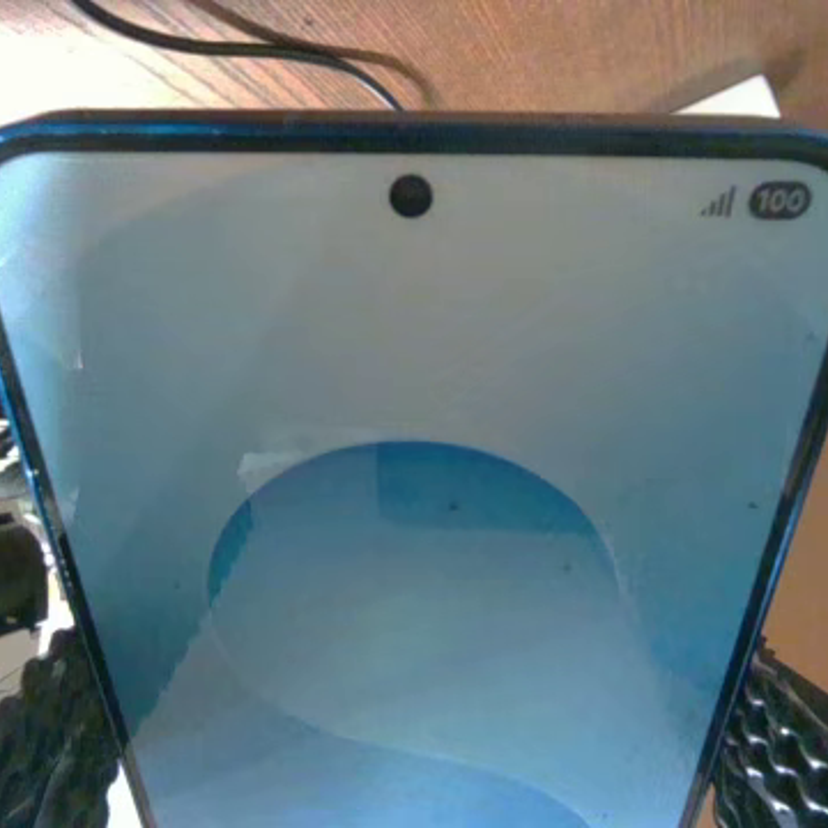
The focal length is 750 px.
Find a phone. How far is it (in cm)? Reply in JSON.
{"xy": [417, 357], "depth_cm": 6.7}
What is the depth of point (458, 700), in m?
0.09
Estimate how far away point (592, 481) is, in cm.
7.3
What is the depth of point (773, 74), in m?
0.45
